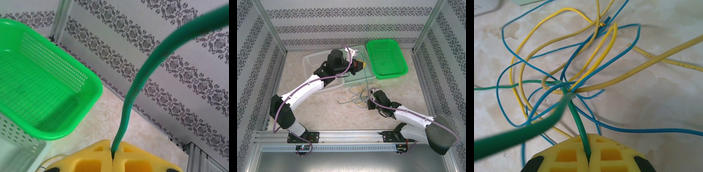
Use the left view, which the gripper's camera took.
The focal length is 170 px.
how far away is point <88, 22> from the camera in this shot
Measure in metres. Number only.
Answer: 0.678
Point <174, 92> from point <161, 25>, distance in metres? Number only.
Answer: 0.244
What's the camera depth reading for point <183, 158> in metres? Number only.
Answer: 0.594
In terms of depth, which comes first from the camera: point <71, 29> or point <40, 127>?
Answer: point <40, 127>
